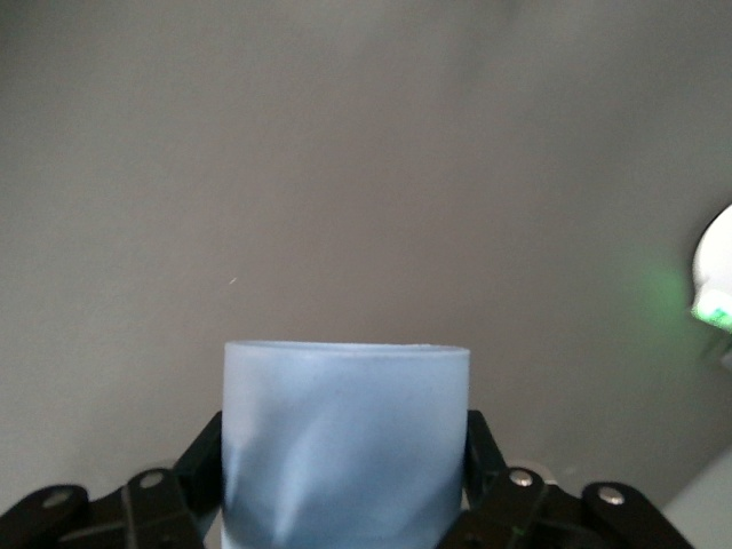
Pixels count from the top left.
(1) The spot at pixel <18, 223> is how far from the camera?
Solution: Estimated at 47.8 centimeters.
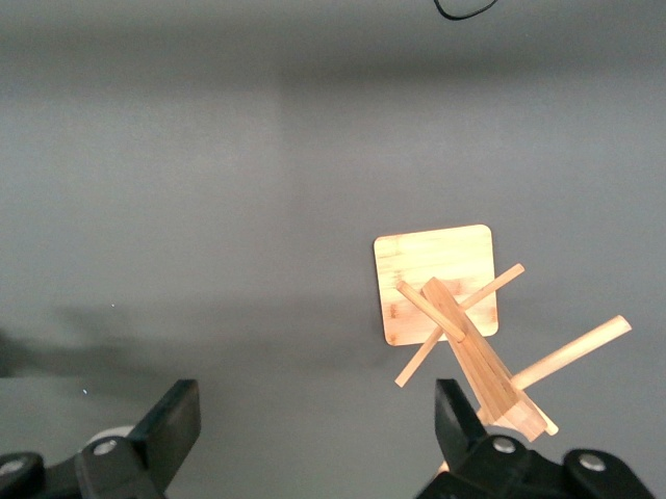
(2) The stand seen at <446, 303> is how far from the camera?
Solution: Estimated at 45.6 centimeters.
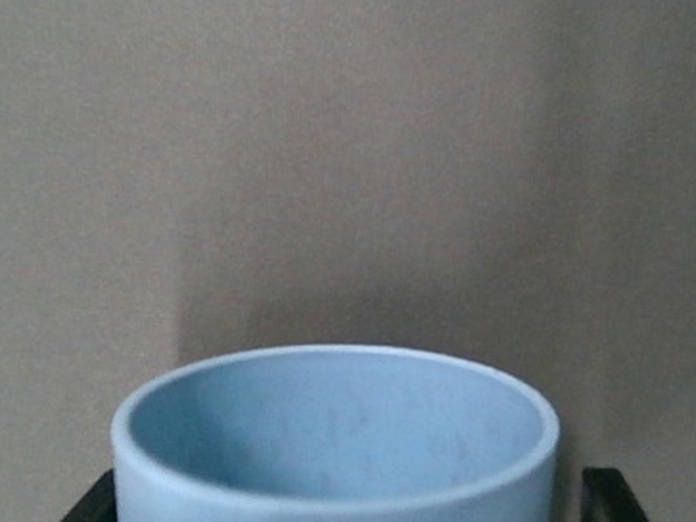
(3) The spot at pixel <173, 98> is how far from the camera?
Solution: Estimated at 17.8 centimeters.
